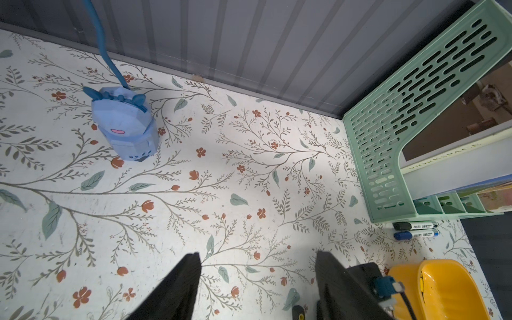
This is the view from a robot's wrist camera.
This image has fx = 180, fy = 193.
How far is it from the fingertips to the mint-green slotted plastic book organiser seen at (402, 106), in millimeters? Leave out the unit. 396
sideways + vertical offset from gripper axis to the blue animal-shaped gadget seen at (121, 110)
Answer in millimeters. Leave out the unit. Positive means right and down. [-141, -46]
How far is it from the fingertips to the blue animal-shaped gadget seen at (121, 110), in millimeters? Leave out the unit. 196
